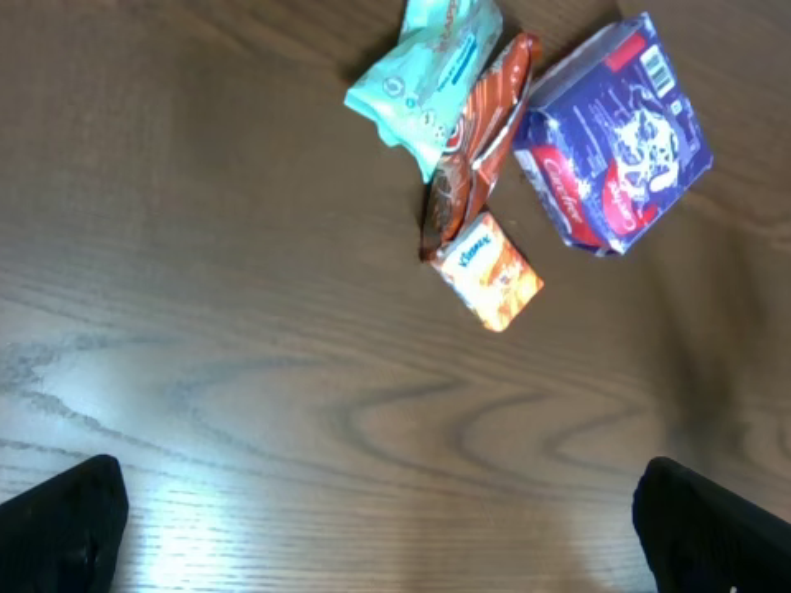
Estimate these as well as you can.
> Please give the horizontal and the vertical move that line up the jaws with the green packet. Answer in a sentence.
That's 2.2 centimetres right and 4.2 centimetres up.
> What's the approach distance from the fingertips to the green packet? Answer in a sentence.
I'd say 28.3 centimetres.
